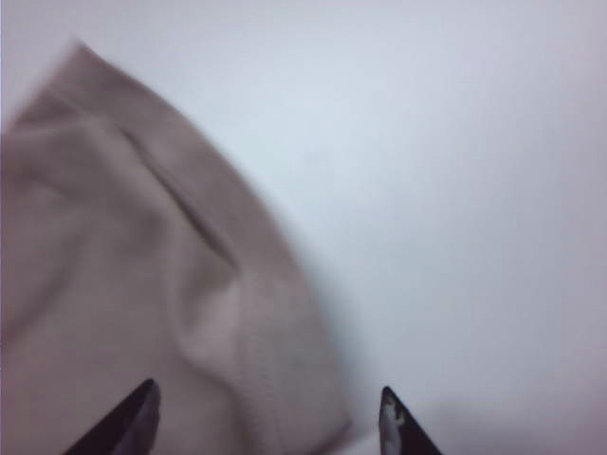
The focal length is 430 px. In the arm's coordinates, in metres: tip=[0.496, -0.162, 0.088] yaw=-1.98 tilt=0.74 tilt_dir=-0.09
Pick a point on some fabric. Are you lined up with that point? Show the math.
Fabric: at (148, 267)
Spot straight below the gripper: (327, 358)
Error right in the picture ≈ -0.073 m
Error up in the picture ≈ 0.030 m
Picture right, in the arm's axes = (cos(yaw), sin(yaw)) = (cos(-1.98), sin(-1.98)) = (-0.398, -0.917)
Picture up, in the arm's axes = (-sin(yaw), cos(yaw)) = (0.917, -0.398)
Move = error right × picture right + error up × picture up = -0.073 × (-0.398, -0.917) + 0.030 × (0.917, -0.398) = (0.057, 0.055) m
Target = tip + move = (0.496, -0.162) + (0.057, 0.055) = (0.553, -0.107) m
Length of the move = √(0.057² + 0.055²) = 0.079 m
Lined up (within 0.02 m)? 0.079 ≥ 0.02, so no
